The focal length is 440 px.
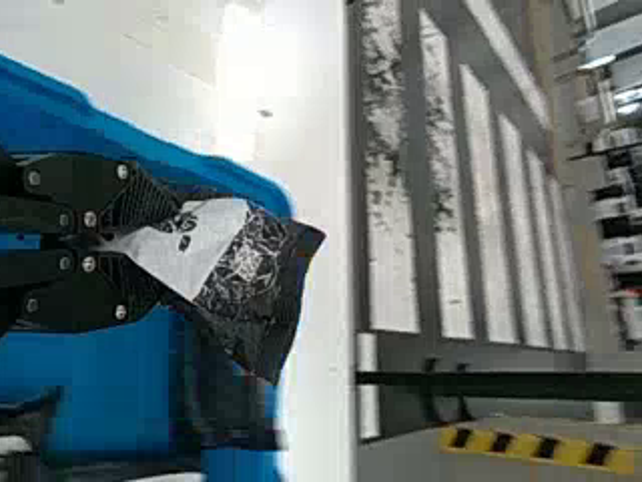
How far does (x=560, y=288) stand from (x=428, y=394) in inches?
141.04

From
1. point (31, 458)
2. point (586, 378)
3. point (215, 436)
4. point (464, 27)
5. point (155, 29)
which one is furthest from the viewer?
point (464, 27)

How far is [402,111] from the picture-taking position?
249.5 centimetres

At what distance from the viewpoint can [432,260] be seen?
2.458 metres

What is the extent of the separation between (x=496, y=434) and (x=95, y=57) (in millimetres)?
2170

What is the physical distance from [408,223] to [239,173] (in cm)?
207.9

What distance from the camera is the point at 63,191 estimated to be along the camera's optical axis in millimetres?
150

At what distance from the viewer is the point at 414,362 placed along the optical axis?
2111mm

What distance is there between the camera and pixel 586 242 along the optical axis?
6.309 metres

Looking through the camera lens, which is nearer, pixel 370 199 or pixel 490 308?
pixel 370 199

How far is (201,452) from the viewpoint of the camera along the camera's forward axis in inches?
11.84

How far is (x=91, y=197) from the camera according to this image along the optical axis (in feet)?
0.525

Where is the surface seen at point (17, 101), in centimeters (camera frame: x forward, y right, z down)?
(20.6, -14.7, -6.8)

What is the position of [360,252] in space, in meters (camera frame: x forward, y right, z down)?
(1.910, 0.170, 0.048)

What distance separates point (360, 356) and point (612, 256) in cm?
794.1

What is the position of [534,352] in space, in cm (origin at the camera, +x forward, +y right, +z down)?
(372.1, 181.1, 94.5)

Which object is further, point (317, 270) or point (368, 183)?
point (368, 183)

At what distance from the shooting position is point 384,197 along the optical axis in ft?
7.067

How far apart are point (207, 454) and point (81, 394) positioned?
0.306ft

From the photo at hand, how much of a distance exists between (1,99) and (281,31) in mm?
355

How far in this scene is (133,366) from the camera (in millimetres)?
291

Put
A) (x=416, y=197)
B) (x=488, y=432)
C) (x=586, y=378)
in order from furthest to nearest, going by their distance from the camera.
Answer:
(x=416, y=197) > (x=488, y=432) > (x=586, y=378)
